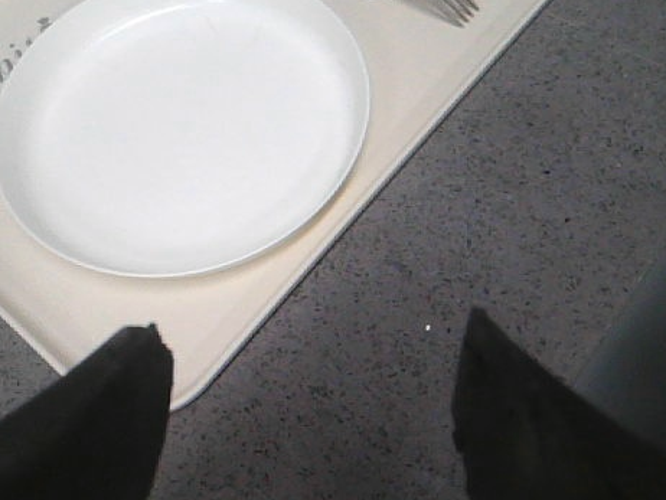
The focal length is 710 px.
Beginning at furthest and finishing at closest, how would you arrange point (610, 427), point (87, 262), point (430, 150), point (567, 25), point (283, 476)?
point (567, 25)
point (430, 150)
point (87, 262)
point (283, 476)
point (610, 427)

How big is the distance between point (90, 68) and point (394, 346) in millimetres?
219

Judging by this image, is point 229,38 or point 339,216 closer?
point 339,216

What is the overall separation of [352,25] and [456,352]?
0.187 m

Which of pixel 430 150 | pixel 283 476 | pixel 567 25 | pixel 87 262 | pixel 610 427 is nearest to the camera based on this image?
pixel 610 427

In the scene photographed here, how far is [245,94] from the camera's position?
0.358 m

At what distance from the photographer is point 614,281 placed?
30.7 cm

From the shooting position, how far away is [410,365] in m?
0.296

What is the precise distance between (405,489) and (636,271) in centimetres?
13.4

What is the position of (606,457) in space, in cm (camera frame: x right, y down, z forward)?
(3.0, 2.3, 8.0)

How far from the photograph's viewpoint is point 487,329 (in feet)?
0.375

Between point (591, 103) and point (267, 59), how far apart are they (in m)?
0.164

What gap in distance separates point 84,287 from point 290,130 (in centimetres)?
12.2

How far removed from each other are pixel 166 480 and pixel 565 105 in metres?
0.249

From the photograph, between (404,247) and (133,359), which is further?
(404,247)

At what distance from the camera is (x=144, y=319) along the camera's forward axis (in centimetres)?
31.0

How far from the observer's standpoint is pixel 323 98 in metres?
0.352

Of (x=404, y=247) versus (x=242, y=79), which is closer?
(x=404, y=247)

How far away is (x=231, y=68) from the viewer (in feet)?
1.203

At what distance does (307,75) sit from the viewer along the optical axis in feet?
1.179

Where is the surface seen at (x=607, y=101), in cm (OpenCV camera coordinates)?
(13.3, -7.2, 34.7)

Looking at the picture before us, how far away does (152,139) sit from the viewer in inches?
13.79

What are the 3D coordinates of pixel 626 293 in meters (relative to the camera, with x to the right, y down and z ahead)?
(0.123, 0.018, 0.304)
